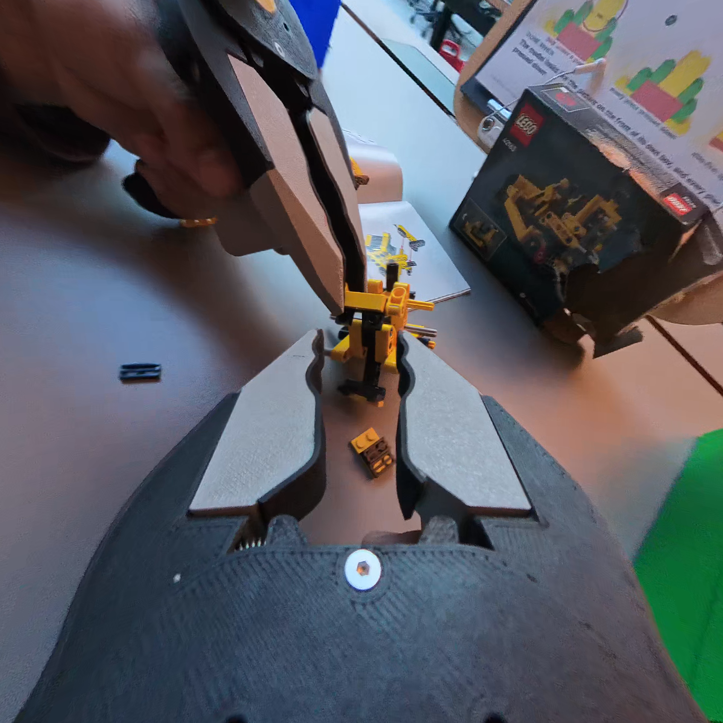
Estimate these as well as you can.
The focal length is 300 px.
Range to the spot at (601, 270)?
Answer: 21.6cm
camera to the spot at (558, 232) distance pls
Answer: 23.9cm
distance from camera to the spot at (316, 325)?
Answer: 20.6cm
Quick one: the spot at (68, 562) or the spot at (585, 369), which is farther out from the camera?
Answer: the spot at (585, 369)
The spot at (558, 232) to the spot at (68, 562), how far?
Answer: 34.4cm
I need to know: is the spot at (661, 302) over 10cm from the camera? Reply YES or NO.
Answer: YES
Estimate depth: the spot at (383, 503).
Answer: 16.5cm
